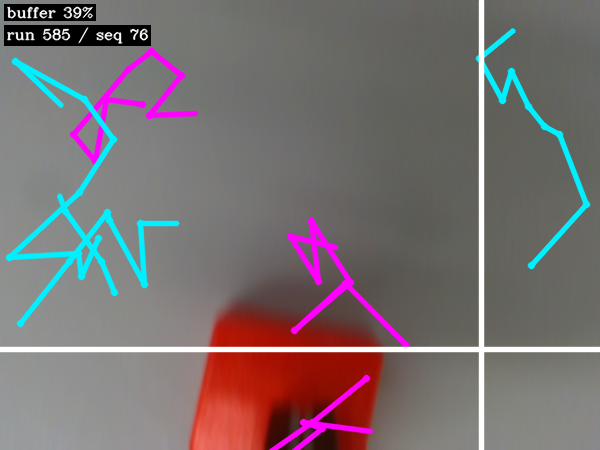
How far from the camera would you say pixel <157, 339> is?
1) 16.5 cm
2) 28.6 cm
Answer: 1)
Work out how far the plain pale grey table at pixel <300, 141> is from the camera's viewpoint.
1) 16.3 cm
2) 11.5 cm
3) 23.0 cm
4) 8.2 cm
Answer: 1)
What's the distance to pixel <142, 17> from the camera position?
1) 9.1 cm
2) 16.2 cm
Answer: 2)
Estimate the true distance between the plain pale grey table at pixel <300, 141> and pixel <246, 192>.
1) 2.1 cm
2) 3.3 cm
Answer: 1)
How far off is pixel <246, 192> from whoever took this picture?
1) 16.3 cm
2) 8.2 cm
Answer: 1)
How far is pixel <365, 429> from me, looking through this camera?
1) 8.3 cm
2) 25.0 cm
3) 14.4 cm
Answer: 3)
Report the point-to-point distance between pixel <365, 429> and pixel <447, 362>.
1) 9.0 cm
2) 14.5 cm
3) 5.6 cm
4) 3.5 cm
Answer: 4)
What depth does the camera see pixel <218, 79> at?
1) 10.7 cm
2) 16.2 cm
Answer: 2)
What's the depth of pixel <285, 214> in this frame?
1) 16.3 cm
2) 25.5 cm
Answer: 1)
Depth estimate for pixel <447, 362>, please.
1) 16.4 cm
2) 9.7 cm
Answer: 1)
